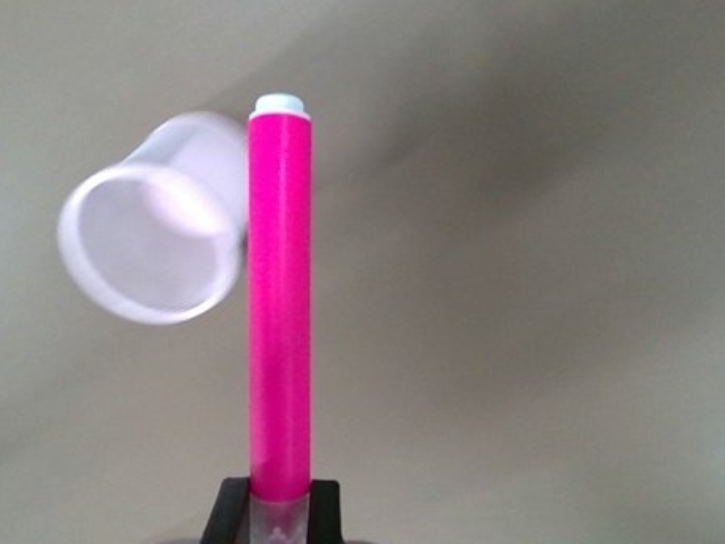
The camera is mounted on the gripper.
For the pink marker @ 280,313 and the spot at pixel 11,57, whose distance to the camera is larger?
[1] the pink marker @ 280,313
[2] the spot at pixel 11,57
2
Tell me the distance from the viewpoint to the spot at pixel 318,538.
[1] 12.7 centimetres
[2] 6.4 centimetres
[3] 9.0 centimetres
1
Tell me how far into the scene the spot at pixel 3,205 sits, measured from the camera.
[1] 4.3 centimetres
[2] 19.0 centimetres
[3] 40.0 centimetres
[4] 9.1 centimetres
3
